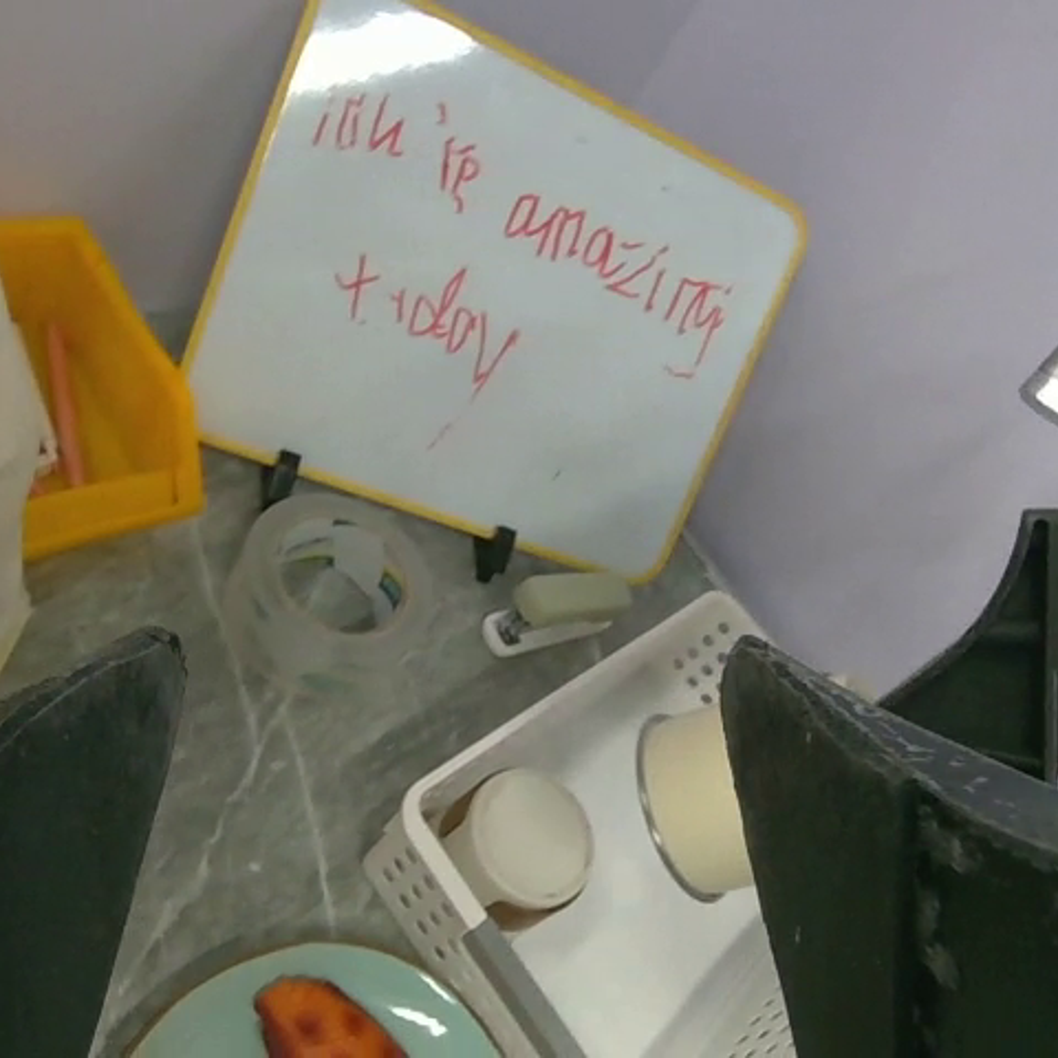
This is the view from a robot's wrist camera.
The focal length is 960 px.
Prompt: To look directly at the tape roll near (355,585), should a person sharing the camera's viewpoint turn left or right?
Response: left

Prompt: If the image were rotated by two quarter turns, would the tape roll sit on the left or right?
Response: right

